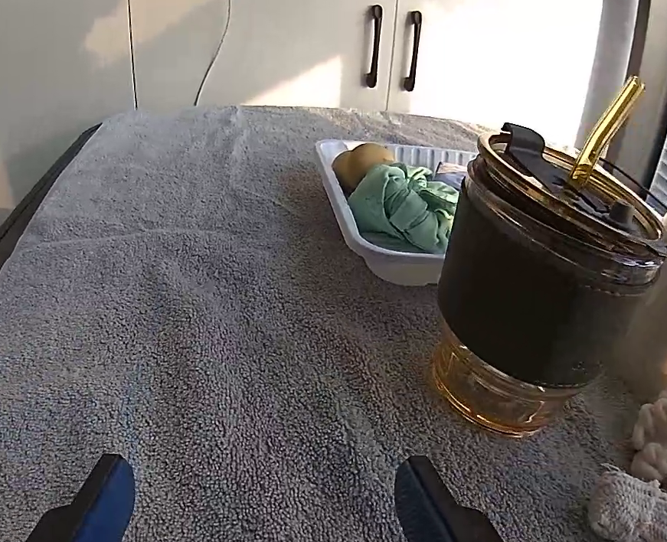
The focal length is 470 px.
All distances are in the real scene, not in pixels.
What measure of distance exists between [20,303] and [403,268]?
22.2cm

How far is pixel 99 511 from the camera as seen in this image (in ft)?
0.259

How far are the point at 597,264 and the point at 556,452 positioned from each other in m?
0.101

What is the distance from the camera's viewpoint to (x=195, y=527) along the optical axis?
0.143m

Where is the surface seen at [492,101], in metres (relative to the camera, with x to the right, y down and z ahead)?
(0.276, -0.293, 0.741)

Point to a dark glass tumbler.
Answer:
(542, 282)

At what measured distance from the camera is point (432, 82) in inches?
27.86

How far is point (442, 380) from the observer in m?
0.212

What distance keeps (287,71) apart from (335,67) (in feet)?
0.236

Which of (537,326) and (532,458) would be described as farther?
(532,458)

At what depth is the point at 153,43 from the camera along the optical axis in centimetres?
59.6

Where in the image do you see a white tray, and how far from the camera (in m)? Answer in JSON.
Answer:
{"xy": [385, 256], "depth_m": 0.248}

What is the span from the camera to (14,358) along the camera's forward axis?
0.196 m

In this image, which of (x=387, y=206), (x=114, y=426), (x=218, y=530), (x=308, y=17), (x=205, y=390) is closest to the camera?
(x=218, y=530)

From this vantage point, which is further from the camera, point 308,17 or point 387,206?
point 308,17

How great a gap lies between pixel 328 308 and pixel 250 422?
8.6 cm

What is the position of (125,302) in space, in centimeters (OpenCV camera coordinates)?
(-11.4, 1.5, 24.2)

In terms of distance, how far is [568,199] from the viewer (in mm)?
164

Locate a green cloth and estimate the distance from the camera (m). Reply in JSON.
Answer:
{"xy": [400, 210], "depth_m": 0.293}

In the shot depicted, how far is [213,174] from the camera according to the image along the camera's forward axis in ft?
1.294
